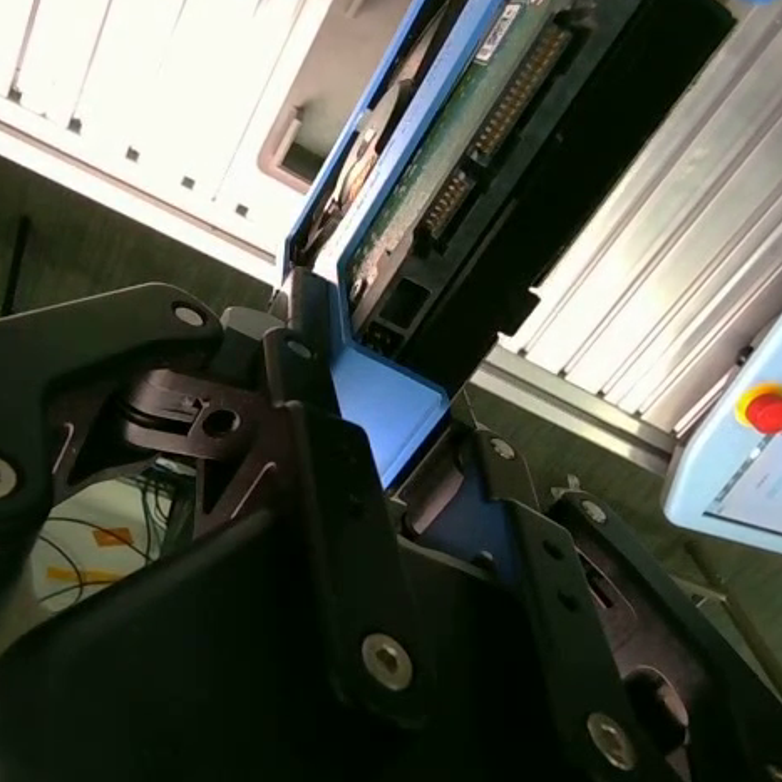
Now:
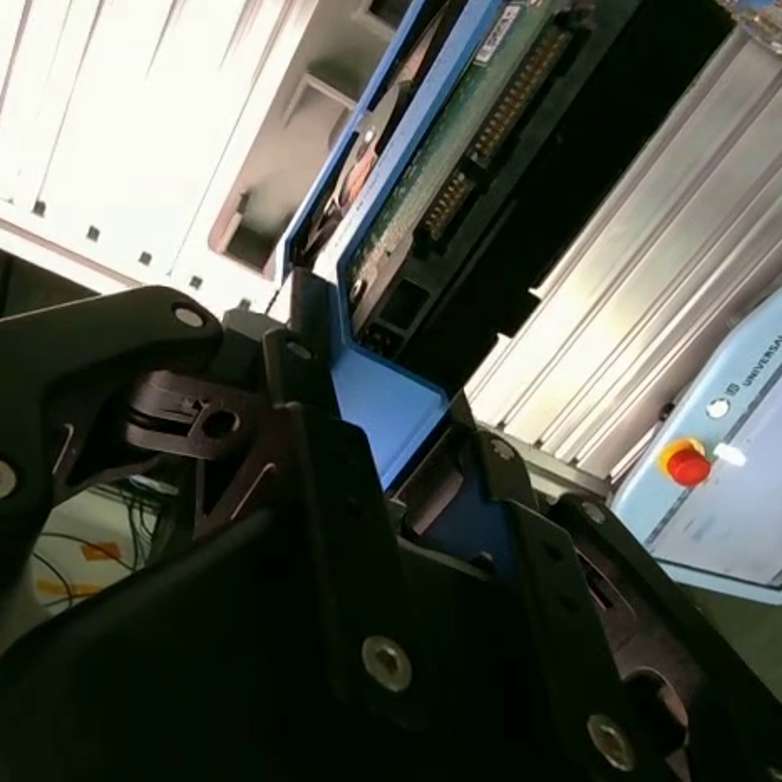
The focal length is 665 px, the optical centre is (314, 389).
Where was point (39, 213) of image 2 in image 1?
[74, 130]
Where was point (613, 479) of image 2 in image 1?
[680, 433]
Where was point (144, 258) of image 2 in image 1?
[187, 182]
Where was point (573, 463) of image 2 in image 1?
[637, 414]
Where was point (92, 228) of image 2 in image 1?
[131, 149]
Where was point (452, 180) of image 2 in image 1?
moved
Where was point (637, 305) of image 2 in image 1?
[716, 237]
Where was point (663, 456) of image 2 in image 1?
[742, 402]
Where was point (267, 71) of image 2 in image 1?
out of view
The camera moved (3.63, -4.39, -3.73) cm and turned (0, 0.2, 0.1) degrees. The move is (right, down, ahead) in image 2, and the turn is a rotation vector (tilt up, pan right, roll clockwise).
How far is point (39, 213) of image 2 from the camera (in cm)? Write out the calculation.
Match in image 1: (74, 130)
Lens distortion: small
Without the rotation = (74, 130) rotated by (0, -0.2, -0.1) degrees = (71, 130)
Shift in y = 130 - 213 = -83 px
Pixels from centre = 130 - 389 = -259 px
Depth = (focal length * move down - pixels from centre * move ahead) / shift = (665 * (-4.39) - (-259) * (-3.73)) / (-83) = (-2919.35 - 966.07) / (-83) = -3885.42 / (-83) = 46.8 cm
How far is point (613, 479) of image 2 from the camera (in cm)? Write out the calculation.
Match in image 1: (680, 433)
Lens distortion: small
Without the rotation = (680, 433) rotated by (0, -0.2, -0.1) degrees = (677, 432)
Shift in x = 677 - 613 = 64 px
Pixels from centre = 677 - 314 = 363 px
Depth = (focal length * move right - pixels from centre * move ahead) / shift = (665 * 3.63 - 363 * (-3.73)) / 64 = (2413.95 - (-1353.99)) / 64 = 3767.94 / 64 = 58.9 cm
